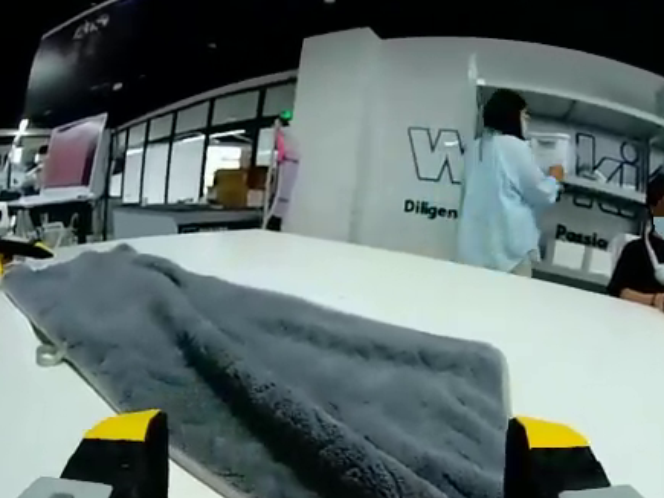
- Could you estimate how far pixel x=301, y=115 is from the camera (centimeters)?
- 279cm
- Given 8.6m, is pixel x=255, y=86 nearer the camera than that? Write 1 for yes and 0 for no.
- 1
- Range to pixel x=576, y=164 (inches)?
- 68in
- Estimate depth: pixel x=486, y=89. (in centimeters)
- 177cm
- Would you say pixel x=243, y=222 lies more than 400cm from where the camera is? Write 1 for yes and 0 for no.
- 0
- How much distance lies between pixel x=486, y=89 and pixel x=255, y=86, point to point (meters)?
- 3.06m
